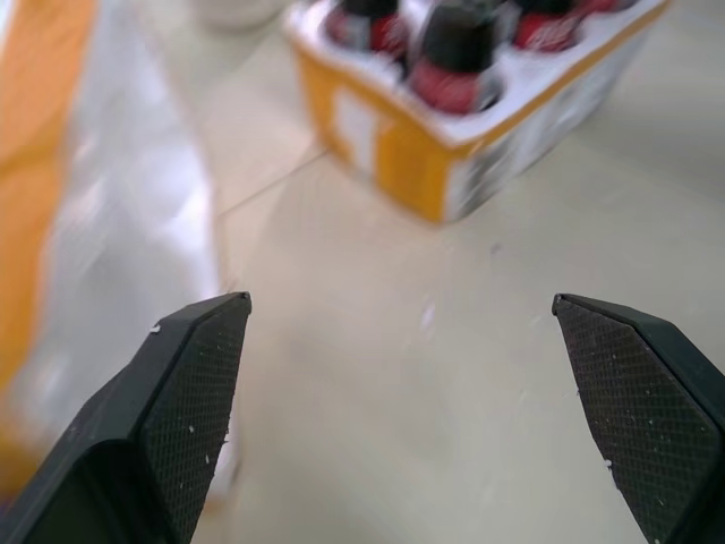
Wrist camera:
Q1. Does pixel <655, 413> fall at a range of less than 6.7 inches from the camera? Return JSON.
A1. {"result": true}

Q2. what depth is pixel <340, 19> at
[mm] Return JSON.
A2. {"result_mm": 290}

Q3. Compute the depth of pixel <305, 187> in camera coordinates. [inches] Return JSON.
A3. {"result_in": 14.4}

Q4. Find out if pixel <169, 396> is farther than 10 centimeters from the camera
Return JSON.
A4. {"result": false}

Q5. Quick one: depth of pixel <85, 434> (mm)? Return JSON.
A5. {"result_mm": 58}

